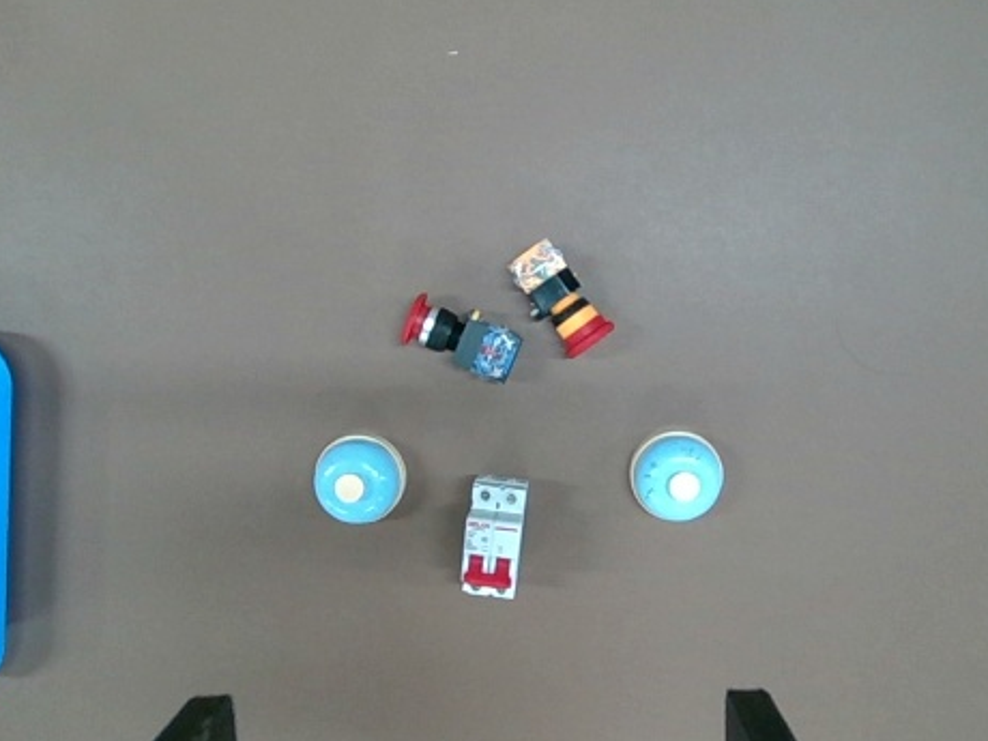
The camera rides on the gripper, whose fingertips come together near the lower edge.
how far is the bells at 357,482 in front of gripper along the direction its pointing -> Approx. 39.1 cm
Does the bells at 357,482 sit on the left-hand side of the gripper in this picture? True or false? -> True
